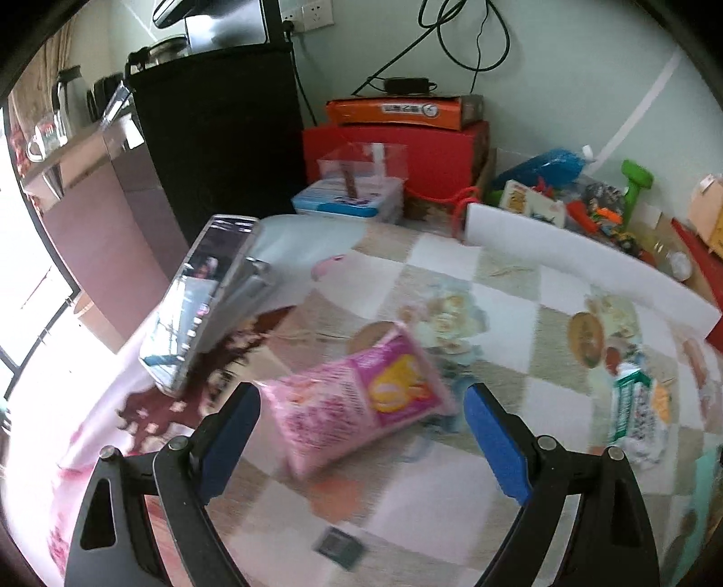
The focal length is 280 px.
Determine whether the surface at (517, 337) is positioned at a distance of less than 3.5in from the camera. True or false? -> False
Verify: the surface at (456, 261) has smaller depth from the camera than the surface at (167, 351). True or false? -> False
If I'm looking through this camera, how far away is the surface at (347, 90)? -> 19.0in
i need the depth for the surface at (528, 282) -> 8.3in
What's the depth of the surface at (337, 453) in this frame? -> 5.2in
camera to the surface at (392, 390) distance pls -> 5.5in
